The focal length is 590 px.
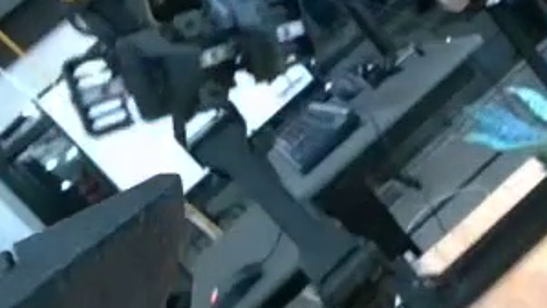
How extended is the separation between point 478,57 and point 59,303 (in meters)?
1.106

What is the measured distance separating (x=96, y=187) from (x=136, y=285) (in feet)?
12.360

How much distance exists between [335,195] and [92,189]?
9.517 ft

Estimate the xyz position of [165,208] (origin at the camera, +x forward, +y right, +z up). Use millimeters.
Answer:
(101, -17, -9)

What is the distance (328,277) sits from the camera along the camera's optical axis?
2.265 ft

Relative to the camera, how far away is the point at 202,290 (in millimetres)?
1384

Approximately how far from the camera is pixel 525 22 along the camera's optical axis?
9.040ft

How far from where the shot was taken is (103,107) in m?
0.420

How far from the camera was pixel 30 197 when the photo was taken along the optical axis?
3.696 meters

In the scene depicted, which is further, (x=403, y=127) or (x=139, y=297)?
(x=403, y=127)

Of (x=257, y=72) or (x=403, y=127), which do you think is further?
(x=403, y=127)

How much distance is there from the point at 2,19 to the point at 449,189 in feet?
8.710

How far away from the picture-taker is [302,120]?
1.414 m

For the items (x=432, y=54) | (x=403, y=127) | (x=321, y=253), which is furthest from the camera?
(x=432, y=54)

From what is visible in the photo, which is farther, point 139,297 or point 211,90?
point 211,90

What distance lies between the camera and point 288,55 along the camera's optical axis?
464 millimetres

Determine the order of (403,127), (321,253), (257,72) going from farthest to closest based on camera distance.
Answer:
(403,127) > (321,253) > (257,72)

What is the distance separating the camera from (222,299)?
1.144m

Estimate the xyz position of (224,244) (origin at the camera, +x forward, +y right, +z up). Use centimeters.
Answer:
(160.9, -12.3, -23.3)

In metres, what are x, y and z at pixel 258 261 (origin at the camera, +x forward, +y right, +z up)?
(1.237, -0.025, -0.213)

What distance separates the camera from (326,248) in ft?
2.294

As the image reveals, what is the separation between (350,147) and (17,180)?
9.969 feet

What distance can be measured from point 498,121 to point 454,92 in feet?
1.873
